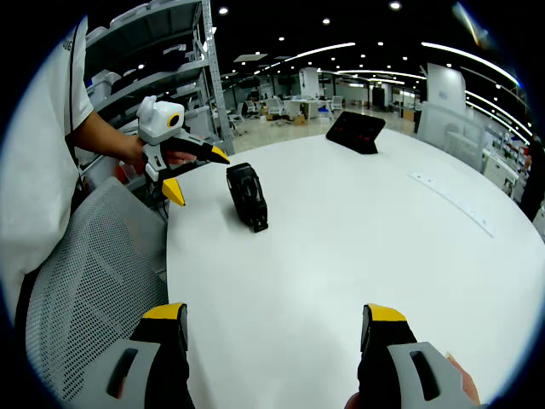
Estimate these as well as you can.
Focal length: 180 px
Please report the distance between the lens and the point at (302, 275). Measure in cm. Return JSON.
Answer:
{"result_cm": 20.7}
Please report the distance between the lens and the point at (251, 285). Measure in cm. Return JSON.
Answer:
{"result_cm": 20.2}
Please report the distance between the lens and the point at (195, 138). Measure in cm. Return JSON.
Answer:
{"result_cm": 30.6}
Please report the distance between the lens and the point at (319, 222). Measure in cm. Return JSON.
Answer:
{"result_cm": 27.7}
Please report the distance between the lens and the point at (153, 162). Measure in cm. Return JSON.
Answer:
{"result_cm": 22.3}
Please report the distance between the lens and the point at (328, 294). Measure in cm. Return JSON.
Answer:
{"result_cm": 18.2}
